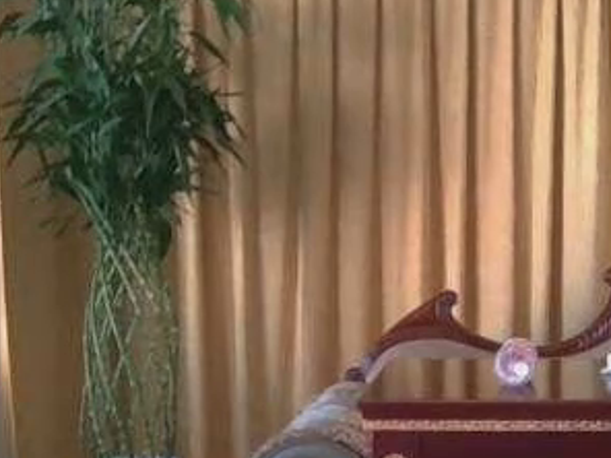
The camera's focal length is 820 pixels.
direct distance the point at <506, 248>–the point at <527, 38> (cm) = 83
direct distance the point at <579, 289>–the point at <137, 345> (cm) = 167
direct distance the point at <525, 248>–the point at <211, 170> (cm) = 129
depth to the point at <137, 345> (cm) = 273
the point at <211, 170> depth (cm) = 339
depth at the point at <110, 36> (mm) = 2693
